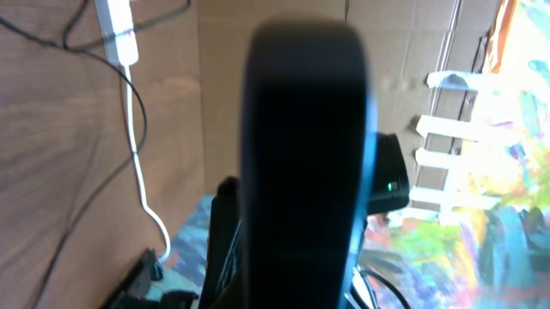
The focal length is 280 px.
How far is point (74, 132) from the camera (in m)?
0.41
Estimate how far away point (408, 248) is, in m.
1.05
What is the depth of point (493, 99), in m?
0.85
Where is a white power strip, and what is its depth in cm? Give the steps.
Pixel: (112, 16)
Endpoints: (102, 34), (132, 29)
Size in pixels = √((132 − 102)² + (34 − 29)²) = 30 px
Physical size ≈ 5.1 cm
Distance = focal length × physical size ÷ size in pixels = 280 × 5.1 ÷ 30 = 47.6 cm
